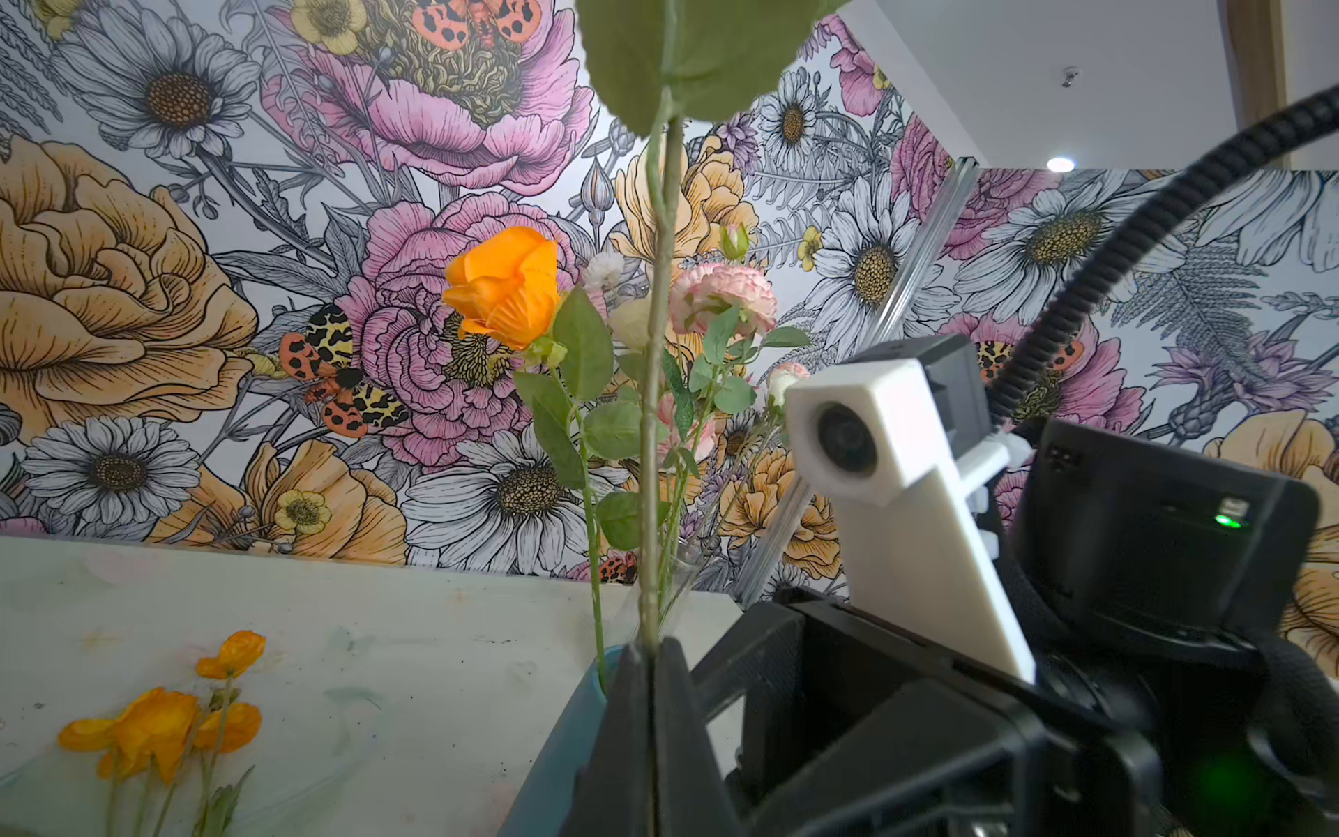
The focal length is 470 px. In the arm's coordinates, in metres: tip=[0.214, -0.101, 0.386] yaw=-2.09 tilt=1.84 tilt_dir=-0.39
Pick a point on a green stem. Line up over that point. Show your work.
Green stem: at (648, 573)
Spot straight below the gripper: (648, 674)
Offset right in the picture ~ -0.006 m
Offset up in the picture ~ 0.009 m
Picture right, in the arm's axes = (cos(yaw), sin(yaw)) = (cos(-2.09), sin(-2.09)) = (-0.496, -0.868)
Picture up, in the arm's axes = (-sin(yaw), cos(yaw)) = (0.868, -0.496)
Move = offset right * picture right + offset up * picture up = -0.006 * (-0.496, -0.868) + 0.009 * (0.868, -0.496) = (0.011, 0.001) m
New position = tip + move = (0.214, -0.101) + (0.011, 0.001) = (0.225, -0.100) m
Length of the move = sqrt(0.011**2 + 0.001**2) = 0.011 m
Lined up before the move (within 0.02 m)? 0.011 < 0.02, so yes
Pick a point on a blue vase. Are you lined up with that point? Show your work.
Blue vase: at (537, 803)
Spot straight below the gripper: (648, 674)
Offset right in the picture ~ 0.035 m, ignoring height (the point only appears left of the landing spot because of the viewpoint)
Offset up in the picture ~ 0.191 m, ignoring height (the point only appears below the landing spot because of the viewpoint)
Picture right, in the arm's axes = (cos(yaw), sin(yaw)) = (cos(-2.09), sin(-2.09)) = (-0.496, -0.868)
Picture up, in the arm's axes = (-sin(yaw), cos(yaw)) = (0.868, -0.496)
Move = offset right * picture right + offset up * picture up = 0.035 * (-0.496, -0.868) + 0.191 * (0.868, -0.496) = (0.148, -0.125) m
New position = tip + move = (0.214, -0.101) + (0.148, -0.125) = (0.362, -0.226) m
Length of the move = sqrt(0.148**2 + (-0.125)**2) = 0.194 m
Lined up (within 0.02 m)? 0.194 >= 0.02, so no
